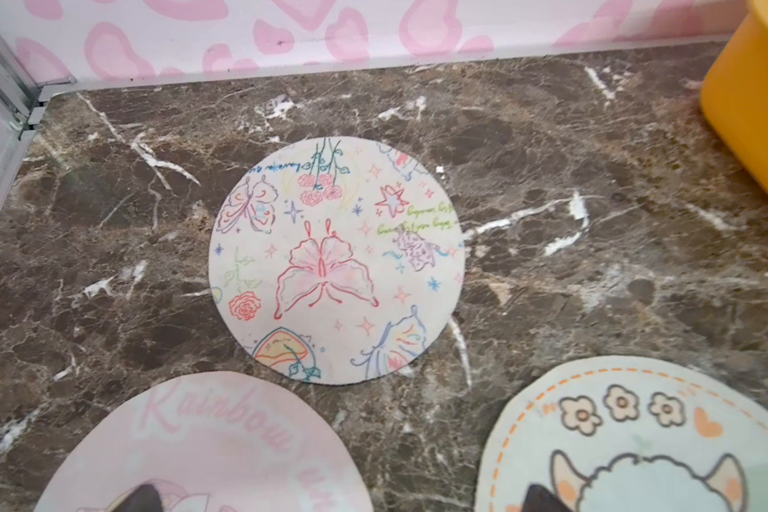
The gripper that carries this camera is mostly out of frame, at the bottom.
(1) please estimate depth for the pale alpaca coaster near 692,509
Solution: ~18.2 centimeters
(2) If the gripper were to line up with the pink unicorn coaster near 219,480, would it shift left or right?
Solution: Left
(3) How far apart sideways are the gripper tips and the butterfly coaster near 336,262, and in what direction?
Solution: 0.5 centimeters to the left
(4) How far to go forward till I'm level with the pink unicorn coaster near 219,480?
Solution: ~7.2 centimeters
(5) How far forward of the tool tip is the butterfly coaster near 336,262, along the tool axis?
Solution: ~16.7 centimeters
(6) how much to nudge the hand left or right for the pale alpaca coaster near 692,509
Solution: 16.7 centimeters to the right
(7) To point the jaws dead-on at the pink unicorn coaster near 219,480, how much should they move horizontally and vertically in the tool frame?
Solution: 6.4 centimeters to the left, then 8.4 centimeters down
